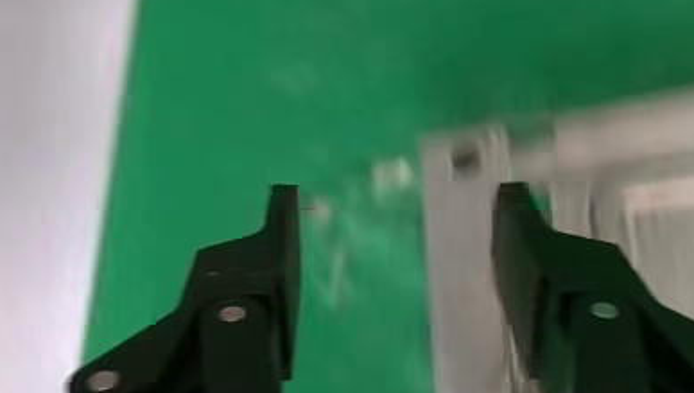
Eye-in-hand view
Prompt: Which is at a greater distance from the camera, point (382, 295) or point (20, 52)? Use a full sentence.
Response: Ranking point (382, 295) and point (20, 52) by depth, the farther comes out as point (20, 52).

Prompt: Which is farther from the spot the photo was taken from, point (18, 374) or point (339, 244)? Use a full sentence.
Response: Of point (18, 374) and point (339, 244), the more remote from the camera is point (18, 374).

Prompt: Which sits closer to the camera, point (60, 307) or point (635, 121), in this frame? Use a full sentence.
Response: Of point (60, 307) and point (635, 121), the shallower in depth is point (635, 121).

Prompt: Depth of point (598, 212) from the viewer? Use a full sentence.
Response: The estimated depth of point (598, 212) from the camera is 23.8 cm.

